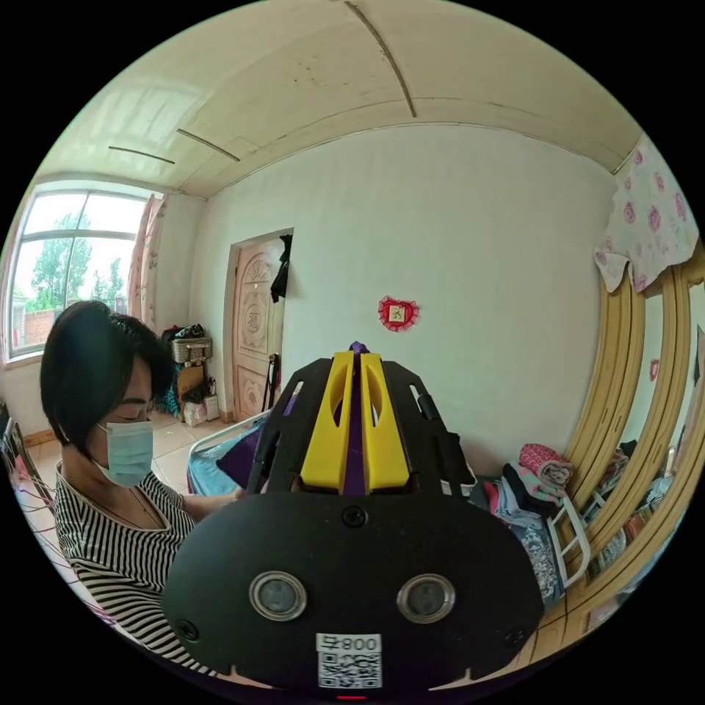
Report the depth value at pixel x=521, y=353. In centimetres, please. 134 cm
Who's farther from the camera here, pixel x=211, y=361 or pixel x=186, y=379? Pixel x=211, y=361
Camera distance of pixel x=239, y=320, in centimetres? 287 cm
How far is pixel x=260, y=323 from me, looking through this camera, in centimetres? 265 cm
